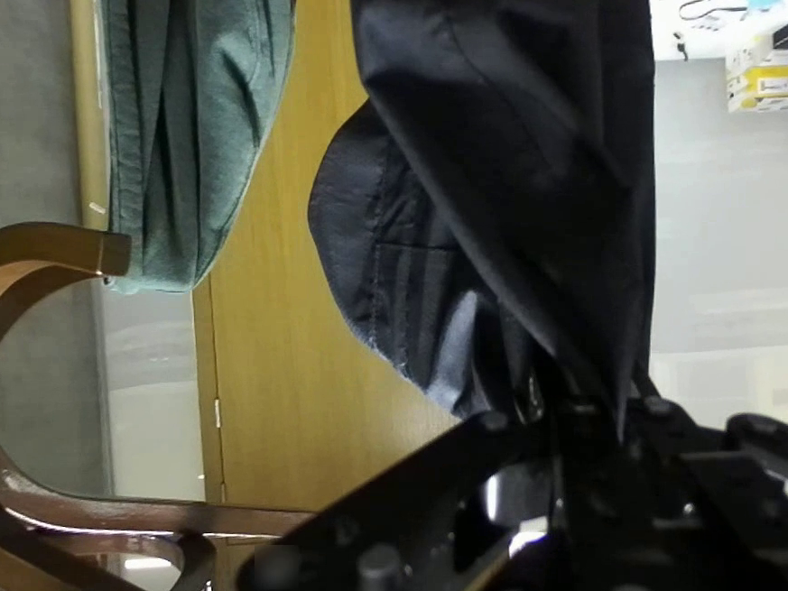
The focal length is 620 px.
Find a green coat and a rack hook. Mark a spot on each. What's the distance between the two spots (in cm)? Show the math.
Green coat: at (191, 129), depth ≈ 38.7 cm
Rack hook: at (30, 247), depth ≈ 26.1 cm
Offset across the image ≈ 8.6 cm
Depth offset = 38.7 - 26.1 = 12.6 cm
Distance = √(offset across the image² + depth offset²) = √(8.6² + 12.6²) = 15.3 cm
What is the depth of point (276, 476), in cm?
215.8
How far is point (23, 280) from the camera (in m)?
0.29
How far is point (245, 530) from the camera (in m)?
0.41
